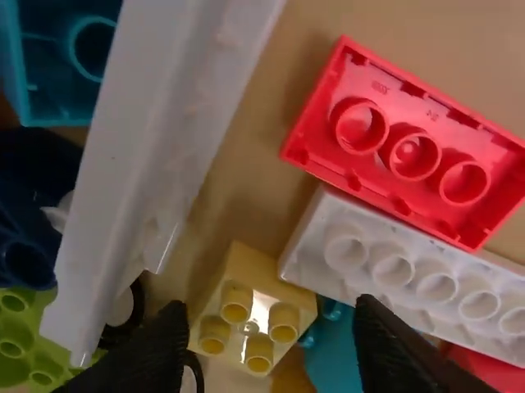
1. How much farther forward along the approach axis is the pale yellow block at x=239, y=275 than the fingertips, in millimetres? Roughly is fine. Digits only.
7
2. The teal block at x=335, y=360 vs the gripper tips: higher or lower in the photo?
lower
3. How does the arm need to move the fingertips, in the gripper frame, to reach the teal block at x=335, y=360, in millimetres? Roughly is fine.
right: 21; down: 22; forward: 1
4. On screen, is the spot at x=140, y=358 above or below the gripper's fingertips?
below
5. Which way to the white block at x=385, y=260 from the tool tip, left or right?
right
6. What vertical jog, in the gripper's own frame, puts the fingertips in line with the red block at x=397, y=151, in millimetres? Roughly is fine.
up: 46
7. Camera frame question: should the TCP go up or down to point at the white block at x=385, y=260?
up
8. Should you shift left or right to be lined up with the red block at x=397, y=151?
right
